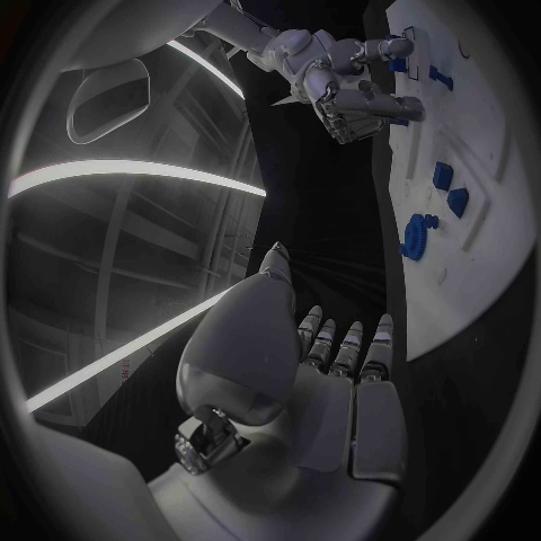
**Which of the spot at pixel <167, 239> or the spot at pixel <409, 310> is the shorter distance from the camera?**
the spot at pixel <409, 310>

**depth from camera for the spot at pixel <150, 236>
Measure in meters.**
1.65 metres

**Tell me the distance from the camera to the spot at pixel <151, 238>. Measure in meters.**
1.66 metres

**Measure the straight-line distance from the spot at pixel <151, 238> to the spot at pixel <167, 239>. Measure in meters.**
0.23 metres

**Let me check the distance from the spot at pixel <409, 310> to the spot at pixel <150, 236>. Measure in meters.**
2.37 metres

